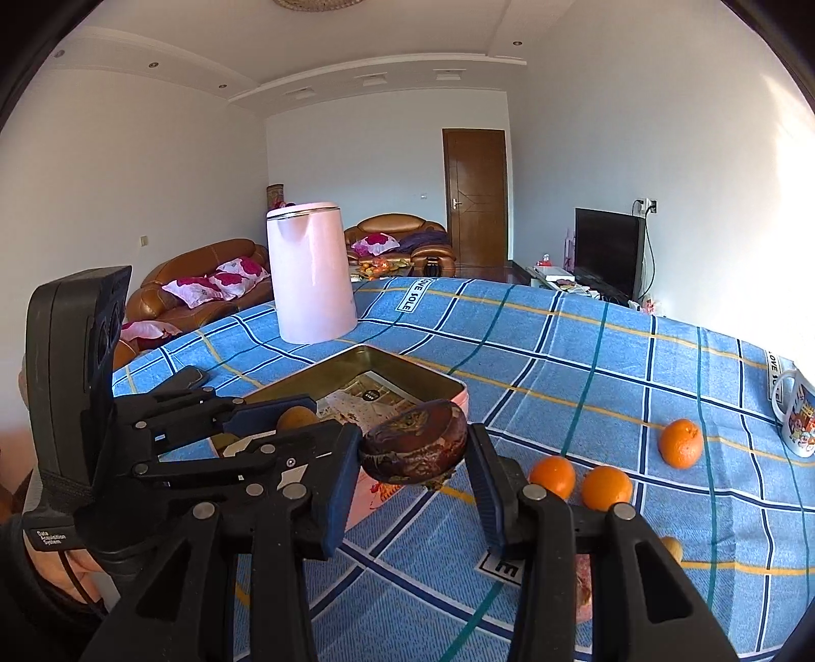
Question: Before I pick it up, is the dark purple wrinkled fruit at (415, 448) wider than 2cm?
A: No
B: Yes
Answer: B: Yes

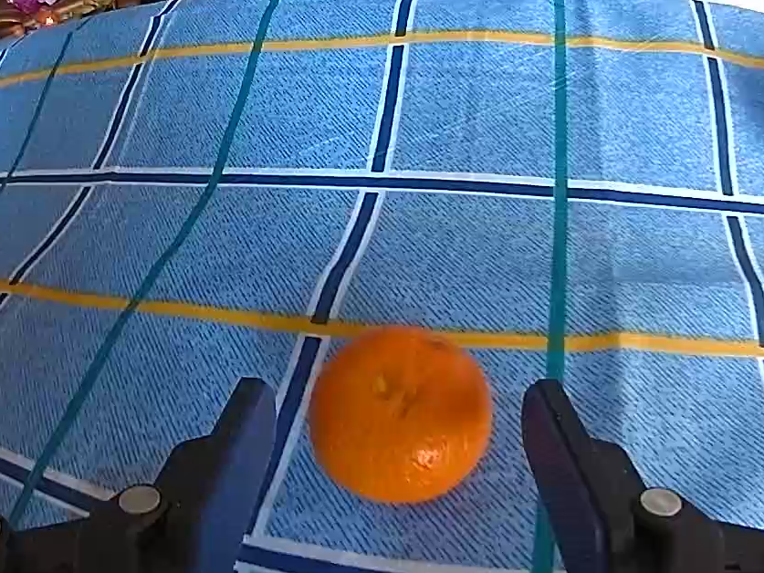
Question: Before I pick it up, is the orange at (398, 414) wider than 10cm?
A: Yes
B: No
Answer: B: No

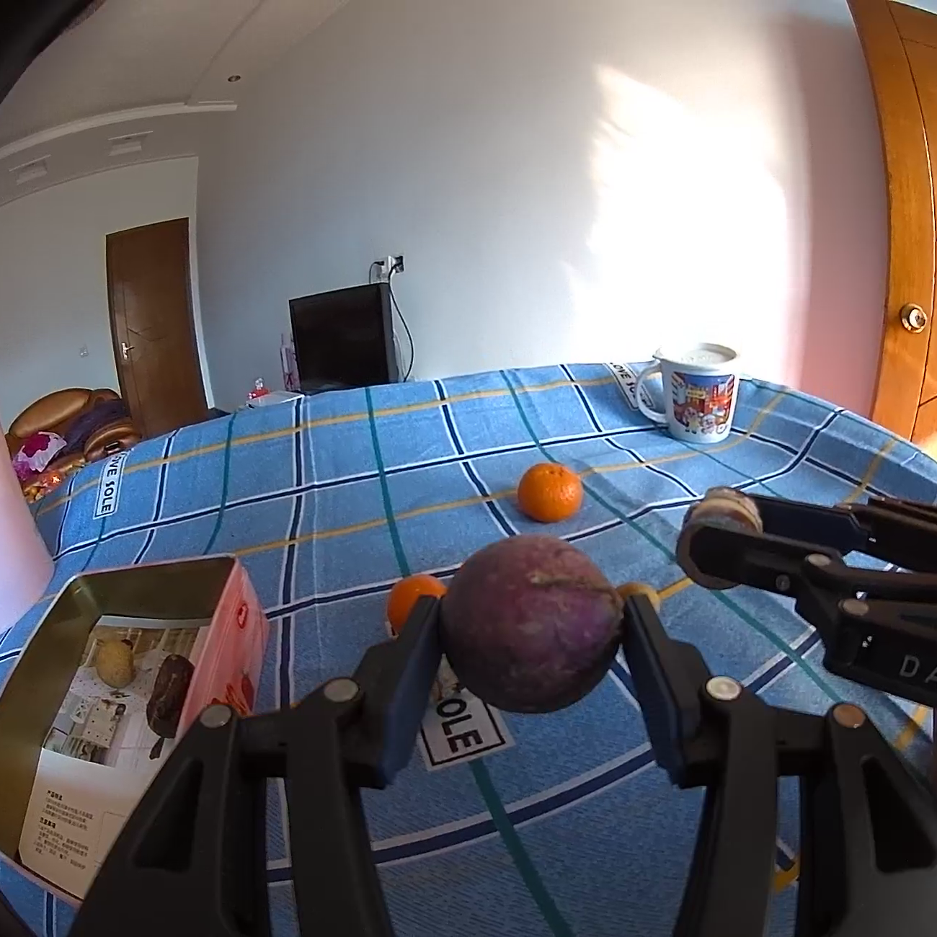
Question: Before I pick it up, is the purple fruit at (533, 624) wider than 10cm?
A: Yes
B: No
Answer: B: No

